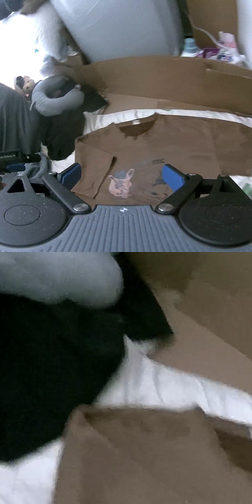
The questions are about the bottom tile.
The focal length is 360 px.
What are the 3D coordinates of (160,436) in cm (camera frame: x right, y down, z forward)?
(4.5, 7.6, 45.9)

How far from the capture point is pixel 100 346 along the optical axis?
17.68 inches

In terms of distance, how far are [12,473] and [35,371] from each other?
0.13 meters

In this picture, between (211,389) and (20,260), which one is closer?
(20,260)

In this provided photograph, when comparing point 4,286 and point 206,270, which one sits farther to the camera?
point 206,270

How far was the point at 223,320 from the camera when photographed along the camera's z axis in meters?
0.61

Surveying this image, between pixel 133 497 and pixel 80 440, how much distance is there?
0.307ft

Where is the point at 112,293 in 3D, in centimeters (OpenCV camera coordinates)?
(-1.9, -11.4, 47.3)

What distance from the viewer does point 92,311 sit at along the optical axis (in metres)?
0.46

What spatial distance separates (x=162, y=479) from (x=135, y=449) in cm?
5.1

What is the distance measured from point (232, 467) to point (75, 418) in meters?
0.22

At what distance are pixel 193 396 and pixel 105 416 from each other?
5.56 inches

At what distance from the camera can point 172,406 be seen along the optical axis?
496 millimetres

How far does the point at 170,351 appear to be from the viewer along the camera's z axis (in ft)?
1.92

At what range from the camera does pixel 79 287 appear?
17.16 inches

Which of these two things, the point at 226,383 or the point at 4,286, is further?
the point at 226,383

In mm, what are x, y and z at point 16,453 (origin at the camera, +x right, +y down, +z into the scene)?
(-133, 85, 410)

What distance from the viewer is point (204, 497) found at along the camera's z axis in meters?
0.42

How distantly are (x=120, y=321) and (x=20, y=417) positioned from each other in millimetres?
173

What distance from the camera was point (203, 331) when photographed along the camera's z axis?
0.64 m

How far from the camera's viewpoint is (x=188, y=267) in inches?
23.19
